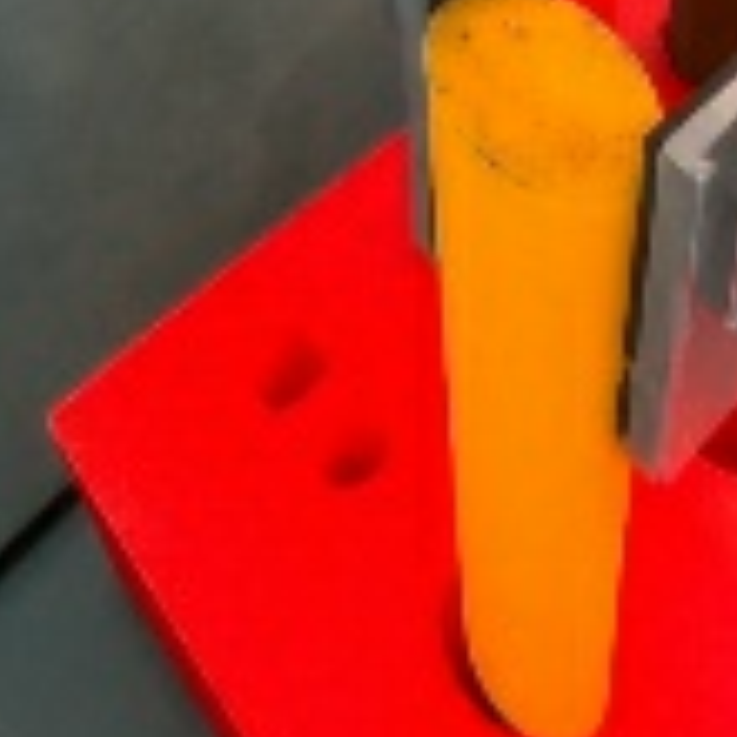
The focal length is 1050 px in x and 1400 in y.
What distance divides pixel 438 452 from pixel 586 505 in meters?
0.083

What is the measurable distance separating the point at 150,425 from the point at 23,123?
90 mm

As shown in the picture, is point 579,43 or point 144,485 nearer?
point 579,43

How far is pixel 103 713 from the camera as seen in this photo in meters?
0.266

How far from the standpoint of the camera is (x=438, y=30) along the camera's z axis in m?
0.134

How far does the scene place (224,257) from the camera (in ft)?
1.051

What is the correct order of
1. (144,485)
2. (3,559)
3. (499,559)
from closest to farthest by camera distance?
(499,559) → (144,485) → (3,559)

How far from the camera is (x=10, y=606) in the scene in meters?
0.287

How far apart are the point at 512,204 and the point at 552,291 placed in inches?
0.39

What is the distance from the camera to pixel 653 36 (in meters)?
0.291

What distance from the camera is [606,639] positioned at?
176 mm

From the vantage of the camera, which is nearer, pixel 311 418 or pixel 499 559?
pixel 499 559

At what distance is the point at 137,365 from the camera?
25.7cm

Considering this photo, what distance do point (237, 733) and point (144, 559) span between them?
0.128 ft

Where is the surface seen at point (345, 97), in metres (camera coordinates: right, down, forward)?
(-0.006, -0.063, 0.339)

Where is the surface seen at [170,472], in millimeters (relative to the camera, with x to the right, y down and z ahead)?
(-43, 18, 238)

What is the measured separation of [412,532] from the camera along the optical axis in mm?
220

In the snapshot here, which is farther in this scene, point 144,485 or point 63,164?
point 63,164

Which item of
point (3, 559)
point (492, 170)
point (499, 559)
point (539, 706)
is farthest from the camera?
point (3, 559)

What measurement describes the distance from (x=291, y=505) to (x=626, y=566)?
0.236 feet

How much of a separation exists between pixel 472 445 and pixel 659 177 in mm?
47

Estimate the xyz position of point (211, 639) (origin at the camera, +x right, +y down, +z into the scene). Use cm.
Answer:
(-3.1, 4.1, 21.4)

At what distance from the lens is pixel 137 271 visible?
0.310 m
